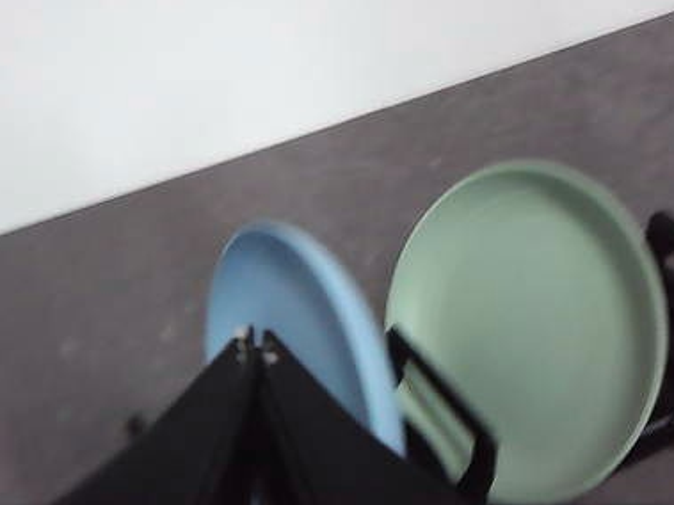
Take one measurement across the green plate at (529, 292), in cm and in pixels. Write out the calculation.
True span ≈ 19.8 cm
Edge pixels: (460, 184), (620, 459)
Apparent span = √((620 − 460)² + (459 − 184)²) = 318 px
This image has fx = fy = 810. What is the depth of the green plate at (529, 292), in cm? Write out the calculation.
Distance = focal length × true span ÷ apparent span = 810 × 19.8 ÷ 318 = 50.4 cm
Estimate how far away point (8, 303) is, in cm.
71.2
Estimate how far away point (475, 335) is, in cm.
53.7
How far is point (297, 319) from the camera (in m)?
0.463
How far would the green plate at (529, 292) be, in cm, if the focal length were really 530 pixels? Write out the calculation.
Distance = focal length × true span ÷ apparent span = 530 × 19.8 ÷ 318 = 33.0 cm
